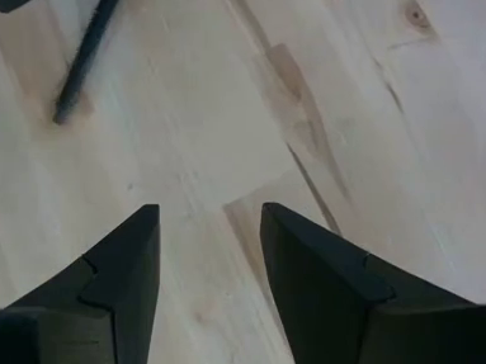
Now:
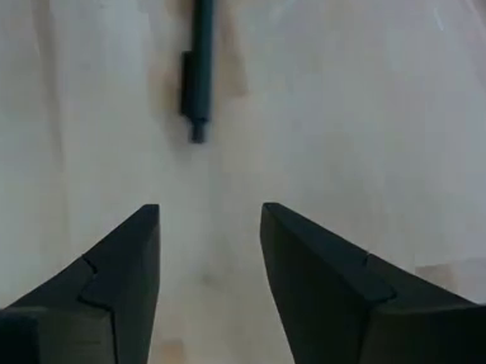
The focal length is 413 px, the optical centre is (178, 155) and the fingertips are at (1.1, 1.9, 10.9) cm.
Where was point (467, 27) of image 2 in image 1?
[229, 22]
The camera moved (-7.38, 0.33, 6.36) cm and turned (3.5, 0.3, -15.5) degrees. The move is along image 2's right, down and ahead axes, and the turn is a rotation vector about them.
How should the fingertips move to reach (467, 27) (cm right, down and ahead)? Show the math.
Match in image 1: (229, 22)
Lens distortion: small
With the camera's turn undone = (229, 22) rotated by (-3.5, -0.3, 15.5) degrees = (256, 67)
Parallax in x = 256 - 467 = -211 px
Pixels from centre = 256 - 178 = 78 px
Depth = (focal length * move right - pixels from centre * move ahead) / parallax = (413 * (-7.38) - 78 * 6.36) / (-211) = (-3047.94 - 496.08) / (-211) = -3544.02 / (-211) = 16.8 cm
Right of the camera ≈ 11.9 cm
Down from the camera ≈ -5.3 cm
From the fingertips = (right, down, depth) - fingertips = (11.9, -5.3, 16.8) - (1.1, 1.9, 10.9) = (10.8, -7.2, 5.9) cm
Between the fingers? no
